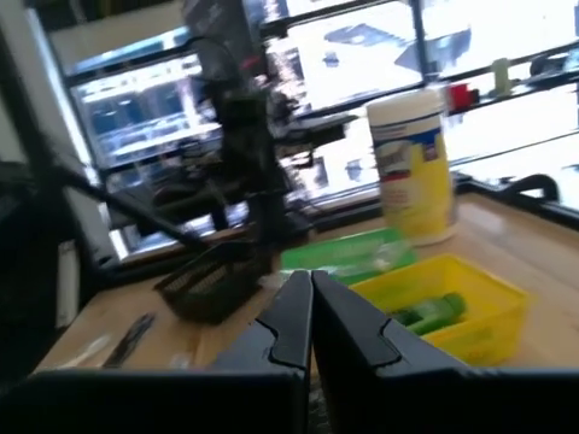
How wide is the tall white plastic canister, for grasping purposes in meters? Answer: 0.093
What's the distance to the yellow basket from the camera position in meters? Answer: 0.308
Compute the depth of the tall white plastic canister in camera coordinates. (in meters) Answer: 0.516
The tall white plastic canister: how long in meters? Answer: 0.211
